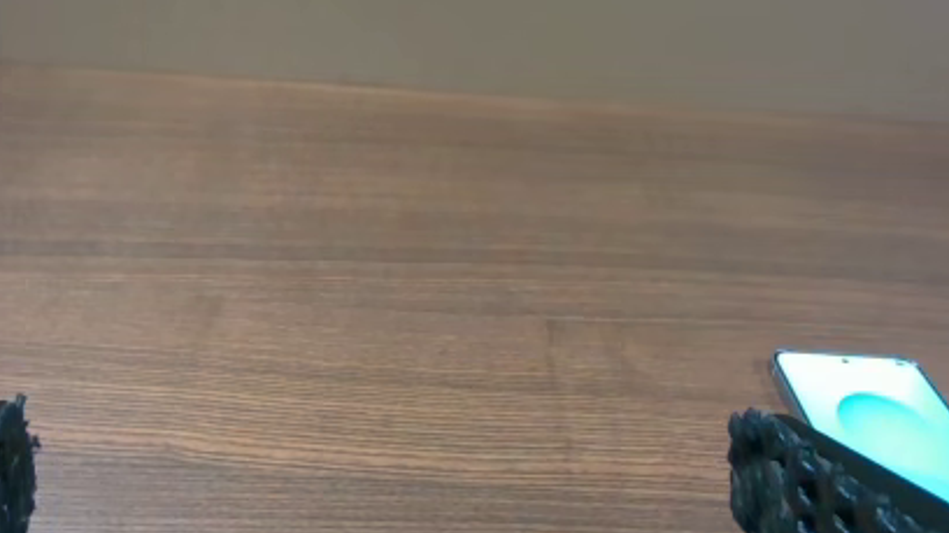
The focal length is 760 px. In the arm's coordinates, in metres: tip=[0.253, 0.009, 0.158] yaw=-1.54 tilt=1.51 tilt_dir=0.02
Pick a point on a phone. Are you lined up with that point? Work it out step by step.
Phone: pixel (866, 399)
Spot straight below the gripper: below the image
Offset right in the image ≈ 0.223 m
Offset up in the image ≈ 0.179 m
Image right, in the arm's axes = (cos(yaw), sin(yaw)) = (cos(-1.54), sin(-1.54)) = (0.031, -1.000)
Image up, in the arm's axes = (-sin(yaw), cos(yaw)) = (1.000, 0.031)
Move = offset right * image right + offset up * image up = 0.223 * (0.031, -1.000) + 0.179 * (1.000, 0.031) = (0.186, -0.217) m
New position = tip + move = (0.253, 0.009) + (0.186, -0.217) = (0.439, -0.208) m
Distance to move = sqrt(0.186^2 + (-0.217)^2) = 0.286 m
Lined up (within 0.02 m)? 0.286 >= 0.02, so no
